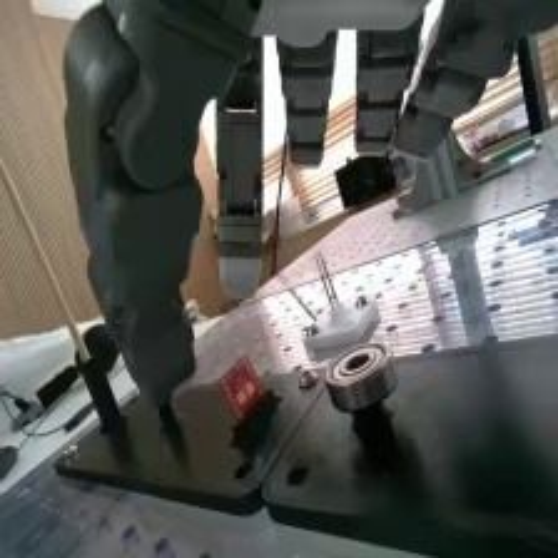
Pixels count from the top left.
What's the camera depth reading for the metal bearing near (362, 377)? Tell me briefly. Answer: About 109 millimetres from the camera.
Depth reading at the red PCB near (242, 389)? Tell me briefly. Answer: Approximately 154 millimetres.
How far is the spot at (524, 474) from me, looking through this camera? Tell me briefly. Answer: The depth is 78 millimetres.
Could you estimate how far the spot at (257, 227) is from the camera? Tell me briefly. Answer: Roughly 148 millimetres from the viewpoint.
Depth of the spot at (335, 337) from the viewer? Tell me briefly. Answer: Estimated at 203 millimetres.
Is the spot at (56, 250) nearer to the point the photo was taken from than the spot at (472, 499)? (yes/no) Answer: No
Work out how far the spot at (437, 504) is from the camera's viewpoint. Tell me briefly. Answer: Approximately 82 millimetres.
Find the distance between the spot at (73, 217) and the camera. Tell me briefly. Answer: About 2488 millimetres.
